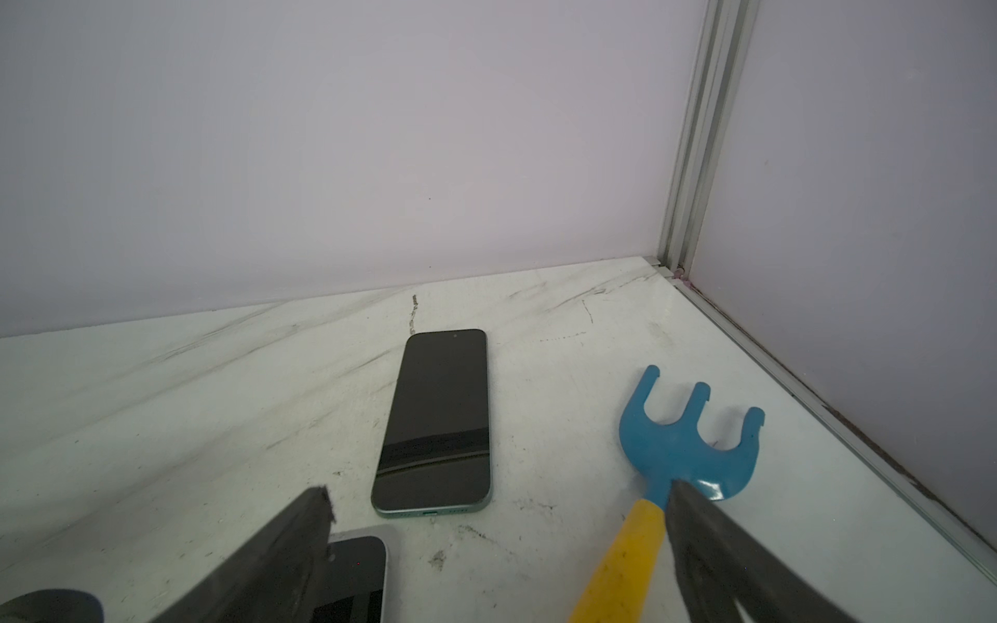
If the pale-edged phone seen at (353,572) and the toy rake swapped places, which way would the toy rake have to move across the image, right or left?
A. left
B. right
A
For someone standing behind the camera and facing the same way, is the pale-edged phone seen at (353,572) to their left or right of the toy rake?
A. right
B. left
B
